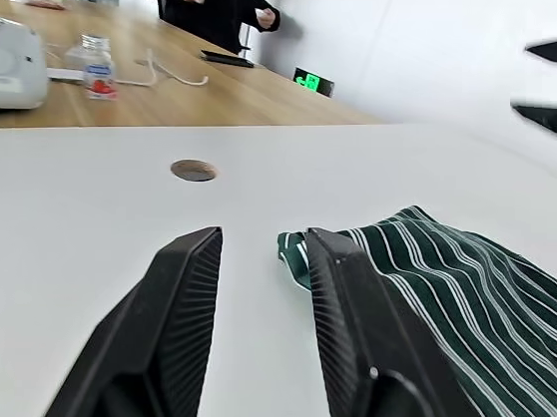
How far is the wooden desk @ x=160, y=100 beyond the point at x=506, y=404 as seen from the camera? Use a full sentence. The distance from the camera to the wooden desk @ x=160, y=100 minus the distance to the point at x=506, y=404 comes out to 34.4 cm.
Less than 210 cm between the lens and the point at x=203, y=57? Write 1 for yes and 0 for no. 1
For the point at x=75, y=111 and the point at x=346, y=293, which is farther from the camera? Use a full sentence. Comparing how far the point at x=75, y=111 and the point at x=346, y=293 are from the camera, the farther is the point at x=75, y=111.
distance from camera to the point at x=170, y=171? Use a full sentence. The camera is separated from the point at x=170, y=171 by 32.0 cm.
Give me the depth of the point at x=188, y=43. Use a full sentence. In camera coordinates, the point at x=188, y=43 has a depth of 102.2 cm.
